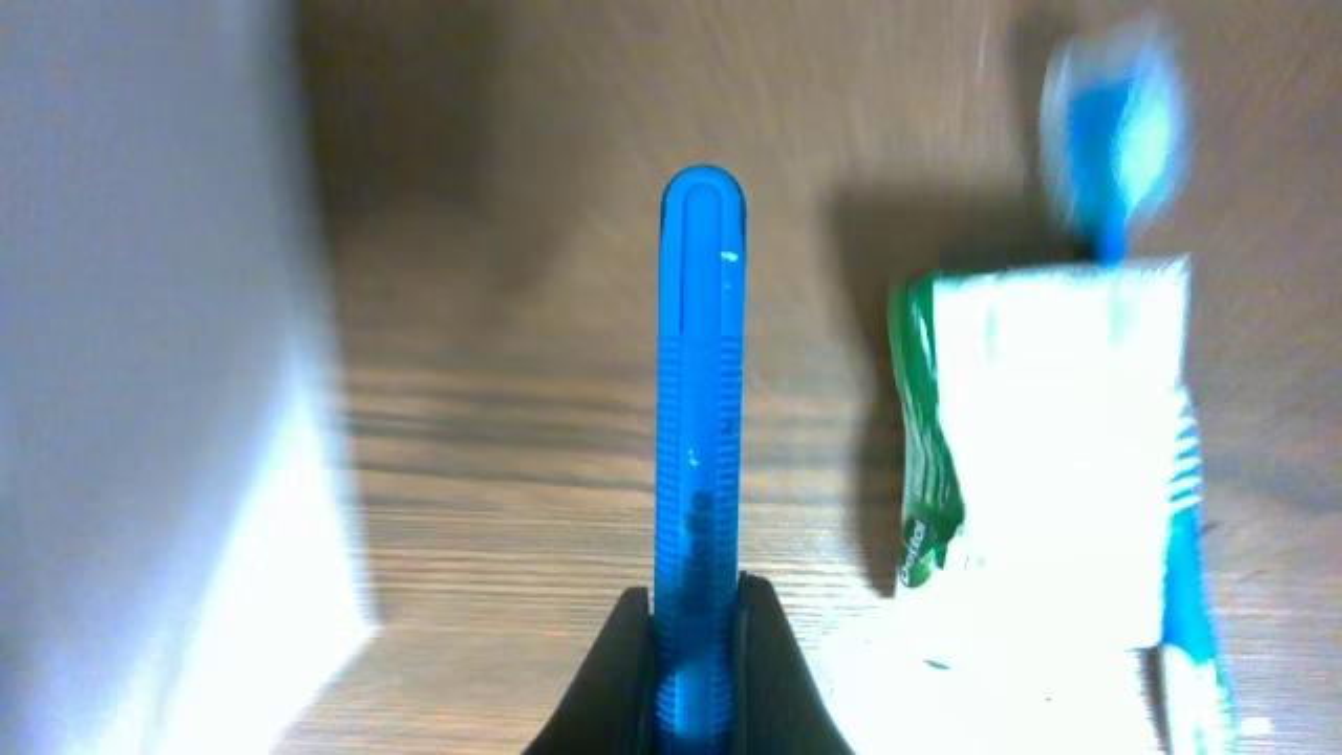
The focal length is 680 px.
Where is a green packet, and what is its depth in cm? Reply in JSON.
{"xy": [934, 504], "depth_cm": 15.0}
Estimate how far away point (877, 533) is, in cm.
17.4
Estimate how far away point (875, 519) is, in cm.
17.3
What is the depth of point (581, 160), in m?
0.165
